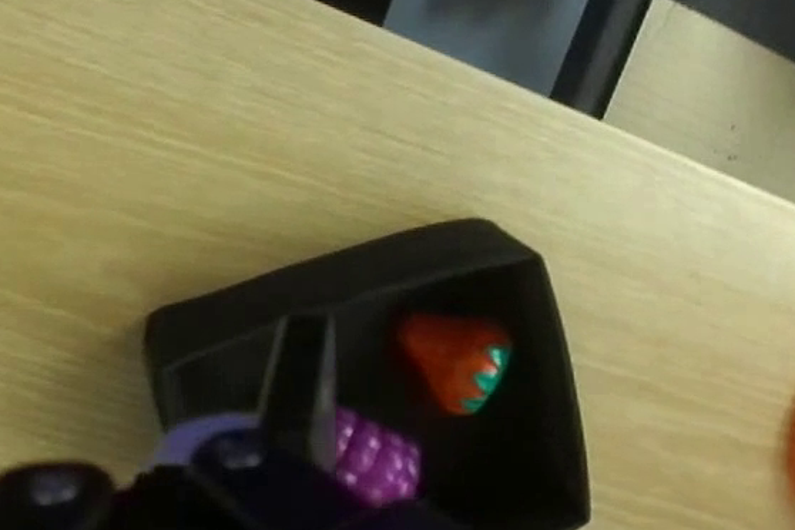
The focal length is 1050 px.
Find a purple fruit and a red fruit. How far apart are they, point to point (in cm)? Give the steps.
Purple fruit: pixel (379, 459), depth ~ 45.8 cm
Red fruit: pixel (453, 359), depth ~ 45.5 cm
Difference across the image ~ 5.5 cm
Depth difference = 45.8 - 45.5 = 0.3 cm
Straight-line distance = sqrt(difference across the image**2 + depth difference**2) = sqrt(5.5**2 + 0.3**2) = 5.5 cm
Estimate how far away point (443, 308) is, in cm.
47.4
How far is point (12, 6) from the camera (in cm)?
41.1
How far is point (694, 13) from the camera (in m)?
0.694
